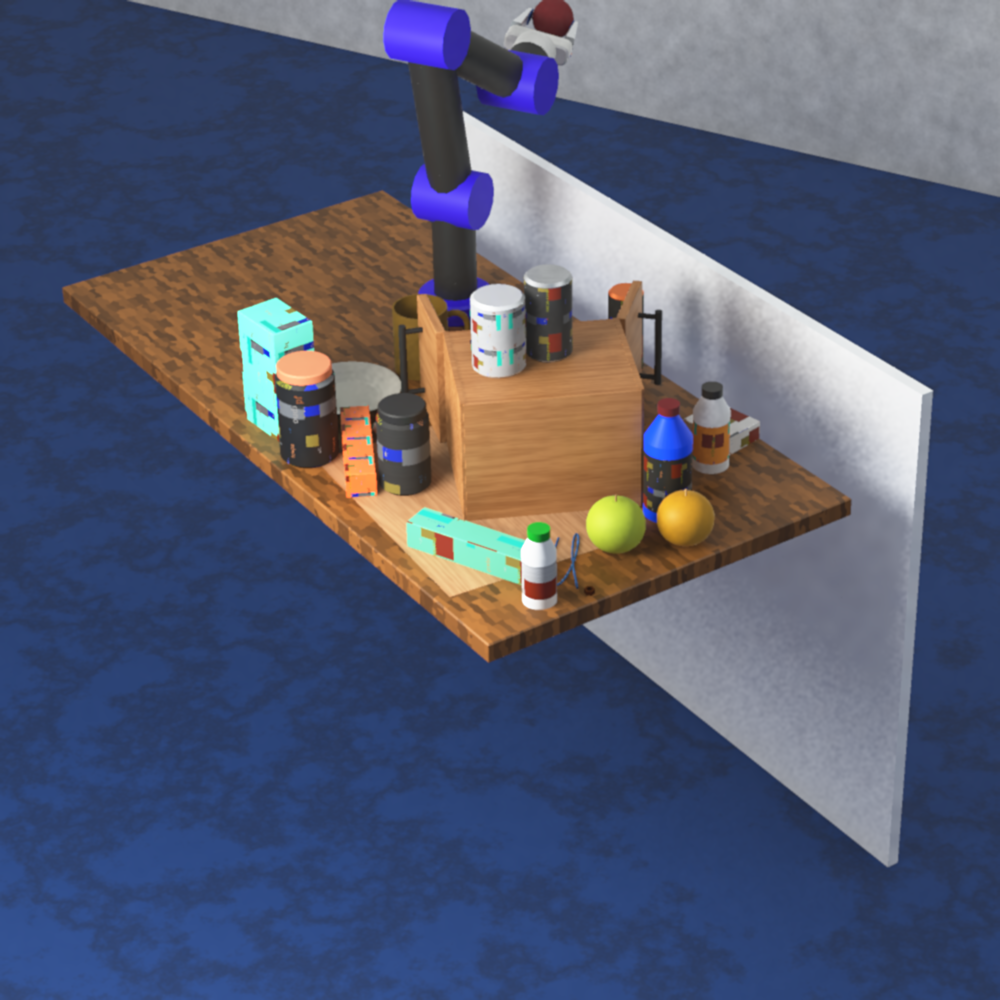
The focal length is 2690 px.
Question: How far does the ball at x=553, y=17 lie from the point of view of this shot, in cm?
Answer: Approximately 427 centimeters

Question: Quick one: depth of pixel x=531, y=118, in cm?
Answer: Approximately 657 centimeters

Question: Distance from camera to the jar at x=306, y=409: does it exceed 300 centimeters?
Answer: Yes

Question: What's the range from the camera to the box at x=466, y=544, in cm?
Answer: Approximately 358 centimeters

